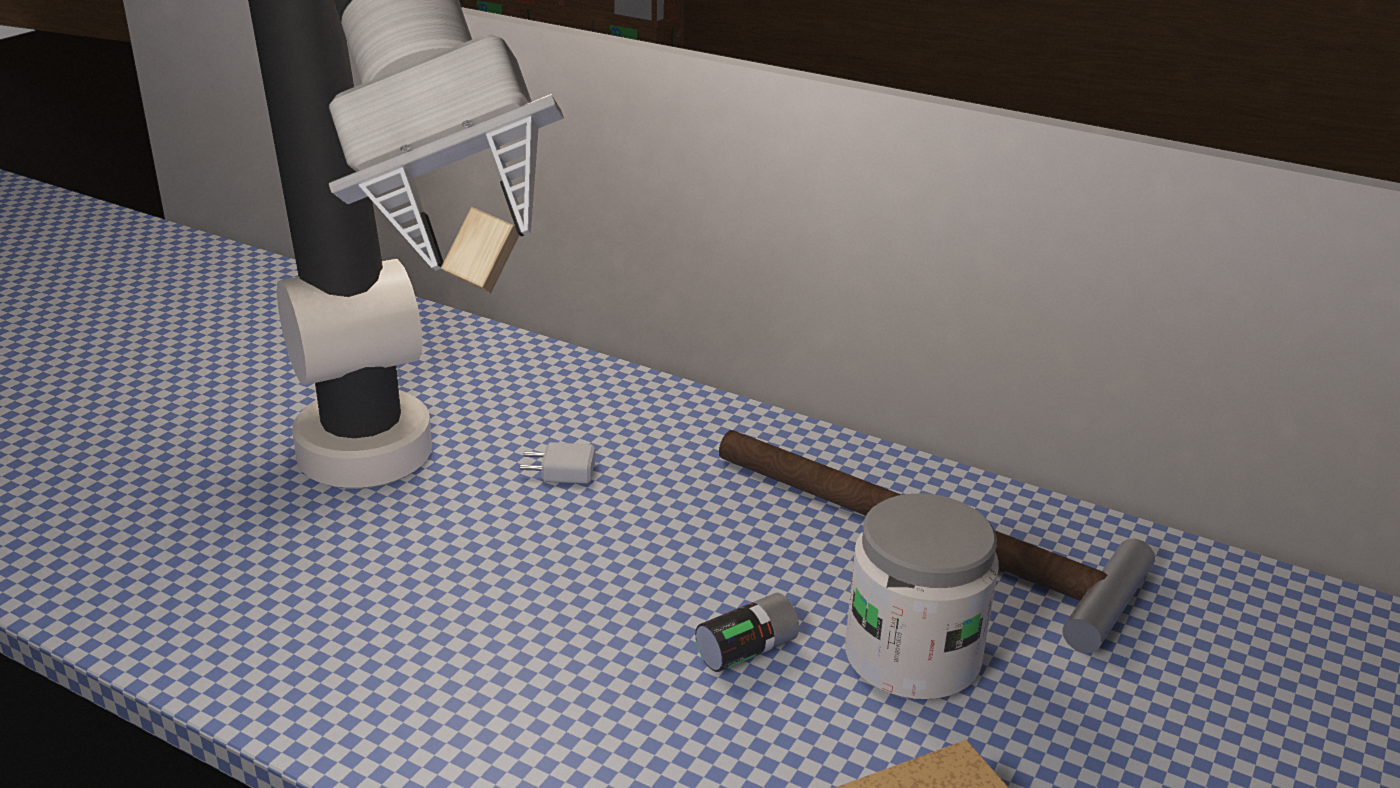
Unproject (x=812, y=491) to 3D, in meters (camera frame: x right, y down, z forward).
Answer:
(0.087, 0.075, 1.029)

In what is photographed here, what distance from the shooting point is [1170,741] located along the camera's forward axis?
2.695 ft

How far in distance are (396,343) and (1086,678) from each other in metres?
0.544

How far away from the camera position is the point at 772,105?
1.292m

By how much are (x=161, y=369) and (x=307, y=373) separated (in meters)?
0.283

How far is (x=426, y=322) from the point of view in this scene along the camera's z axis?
4.180 feet

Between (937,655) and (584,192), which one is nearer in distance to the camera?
(937,655)

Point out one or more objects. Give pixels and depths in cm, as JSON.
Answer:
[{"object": "hammer", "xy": [1013, 553], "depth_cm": 94.6}, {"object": "jar", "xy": [921, 595], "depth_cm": 80.1}]

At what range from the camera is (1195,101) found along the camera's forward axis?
13.184 ft

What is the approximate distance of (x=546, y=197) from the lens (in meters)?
1.484

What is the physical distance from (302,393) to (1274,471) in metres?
0.866

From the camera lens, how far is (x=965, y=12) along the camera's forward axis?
4099mm

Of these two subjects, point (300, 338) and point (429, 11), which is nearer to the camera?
point (429, 11)

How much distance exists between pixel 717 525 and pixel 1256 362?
0.516 meters

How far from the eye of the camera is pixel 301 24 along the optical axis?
0.911 m

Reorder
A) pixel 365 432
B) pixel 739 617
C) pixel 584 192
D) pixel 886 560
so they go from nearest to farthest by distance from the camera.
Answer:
pixel 886 560, pixel 739 617, pixel 365 432, pixel 584 192

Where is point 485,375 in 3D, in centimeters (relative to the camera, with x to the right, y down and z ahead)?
(-19.2, -1.7, 118.9)

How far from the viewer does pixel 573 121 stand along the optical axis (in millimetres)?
1420
